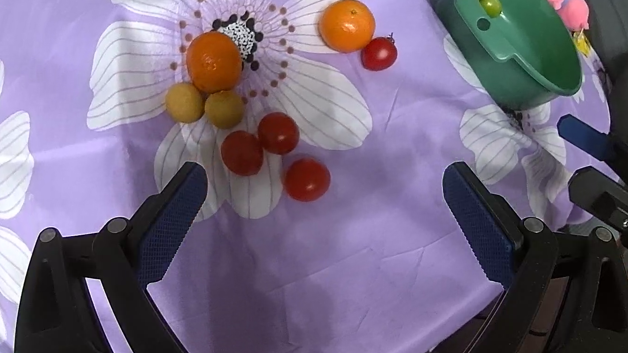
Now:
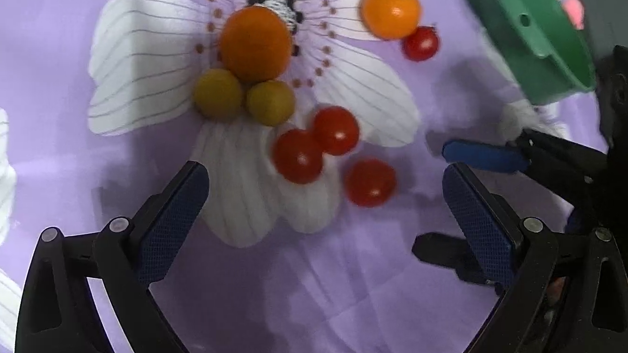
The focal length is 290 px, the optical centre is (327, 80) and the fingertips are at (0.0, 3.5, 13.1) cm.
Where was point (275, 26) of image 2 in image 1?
[226, 48]
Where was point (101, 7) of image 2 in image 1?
[98, 35]
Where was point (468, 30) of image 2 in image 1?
[432, 38]
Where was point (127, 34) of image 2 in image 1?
[115, 57]
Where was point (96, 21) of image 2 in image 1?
[95, 46]
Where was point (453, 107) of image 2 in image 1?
[409, 113]
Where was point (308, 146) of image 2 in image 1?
[250, 146]
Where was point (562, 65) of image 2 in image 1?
[529, 67]
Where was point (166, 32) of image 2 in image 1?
[147, 54]
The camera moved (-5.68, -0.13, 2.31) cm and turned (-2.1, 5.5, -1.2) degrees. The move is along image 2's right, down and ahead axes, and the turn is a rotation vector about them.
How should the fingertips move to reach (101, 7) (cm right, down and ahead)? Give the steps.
Same point in image 1: (98, 35)
Lens distortion: too large to triangulate
Depth: about 12.3 cm
Right of the camera: about -12.8 cm
Down from the camera: about -4.1 cm
Offset = (right, down, depth) - fingertips = (-12.8, -4.1, 12.3) - (0.0, 3.5, 13.1) = (-12.8, -7.6, -0.8) cm
Is that point where the fingertips would close? no
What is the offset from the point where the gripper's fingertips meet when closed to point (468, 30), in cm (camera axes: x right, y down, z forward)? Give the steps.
Same point in image 1: (432, 38)
Lens distortion: too large to triangulate
Depth: about 24.5 cm
Right of the camera: about 13.1 cm
Down from the camera: about -4.6 cm
Offset = (right, down, depth) - fingertips = (13.1, -4.6, 24.5) - (0.0, 3.5, 13.1) = (13.1, -8.1, 11.4) cm
Is that point where the fingertips would close? no
